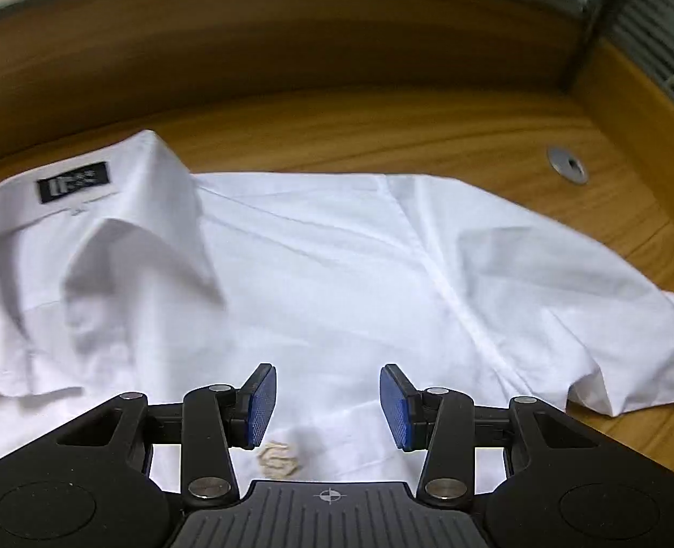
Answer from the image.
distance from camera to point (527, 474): 6.0 centimetres
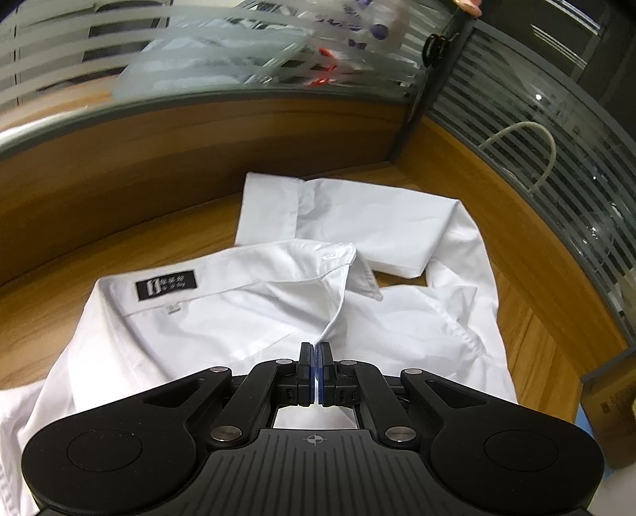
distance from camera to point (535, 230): 38.0 centimetres
